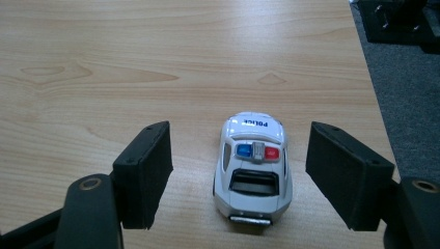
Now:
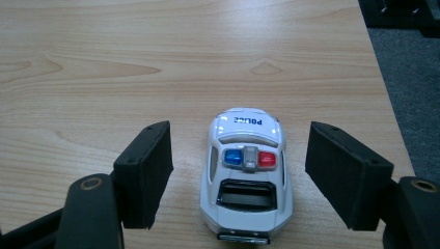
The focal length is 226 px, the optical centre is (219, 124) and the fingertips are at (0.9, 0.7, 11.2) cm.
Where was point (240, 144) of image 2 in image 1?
[249, 141]
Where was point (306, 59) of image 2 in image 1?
[307, 72]
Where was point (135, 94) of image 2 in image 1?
[156, 98]
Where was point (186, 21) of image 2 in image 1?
[201, 35]
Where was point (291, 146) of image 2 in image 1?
[291, 147]
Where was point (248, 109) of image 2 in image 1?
[256, 113]
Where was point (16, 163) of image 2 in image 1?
[52, 154]
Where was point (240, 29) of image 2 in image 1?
[249, 44]
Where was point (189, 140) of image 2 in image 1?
[203, 139]
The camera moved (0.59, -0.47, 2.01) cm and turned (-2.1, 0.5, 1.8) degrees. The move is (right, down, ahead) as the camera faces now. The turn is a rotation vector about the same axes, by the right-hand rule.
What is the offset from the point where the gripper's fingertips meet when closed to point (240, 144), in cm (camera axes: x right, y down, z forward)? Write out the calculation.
Same point in image 1: (249, 141)
Lens distortion: small
Corrected for the turn = (249, 141) rotated by (2.1, -0.5, -1.8) degrees = (247, 132)
Shift in y = 132 - 144 = -12 px
Pixels from centre = 132 - 124 = 8 px
Depth = (focal length * move down - pixels from centre * move ahead) / shift = (226 * (-0.47) - 8 * 2.01) / (-12) = (-106.22 - 16.08) / (-12) = -122.3 / (-12) = 10.2 cm
Right of the camera = (x - centre x) * depth / focal length = (240 - 219) * 10.2 / 226 = 0.9 cm
Down from the camera = (y - centre y) * depth / focal length = (144 - 124) * 10.2 / 226 = 0.9 cm
From the fingertips = (right, down, depth) - fingertips = (0.9, 0.9, 10.2) - (0.9, 0.7, 11.2) = (0.0, 0.2, -1.0) cm
Is that point where the fingertips would close? yes
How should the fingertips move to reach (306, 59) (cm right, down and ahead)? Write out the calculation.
Same point in image 1: (307, 72)
Lens distortion: small
Corrected for the turn = (307, 72) rotated by (2.1, -0.5, -1.8) degrees = (304, 61)
Shift in x = 304 - 306 = -2 px, too small to triangulate
Depth by eye ~ 16.0 cm
Right of the camera = (x - centre x) * depth / focal length = (306 - 219) * 16.0 / 226 = 6.2 cm
Down from the camera = (y - centre y) * depth / focal length = (59 - 124) * 16.0 / 226 = -4.6 cm
From the fingertips = (right, down, depth) - fingertips = (6.2, -4.6, 16.0) - (0.9, 0.7, 11.2) = (5.3, -5.3, 4.8) cm
Is that point where the fingertips would close? no
